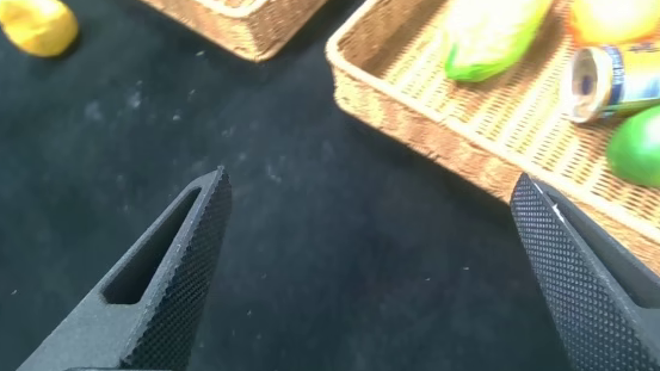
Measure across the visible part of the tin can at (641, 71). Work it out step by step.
Physical span: about 5.3 cm
Opposite edges: (636, 43), (648, 106)
Span in pixels = sqrt((648 - 636)^2 + (106 - 43)^2) = 64 px
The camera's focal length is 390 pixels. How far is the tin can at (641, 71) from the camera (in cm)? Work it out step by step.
Depth = focal length * physical span / span in pixels = 390 * 5.3 / 64 = 32.3 cm
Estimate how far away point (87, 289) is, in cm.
35.5
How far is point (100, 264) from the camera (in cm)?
36.4
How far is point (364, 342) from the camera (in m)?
0.31
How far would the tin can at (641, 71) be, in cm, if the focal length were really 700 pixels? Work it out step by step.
Depth = focal length * physical span / span in pixels = 700 * 5.3 / 64 = 58.0 cm
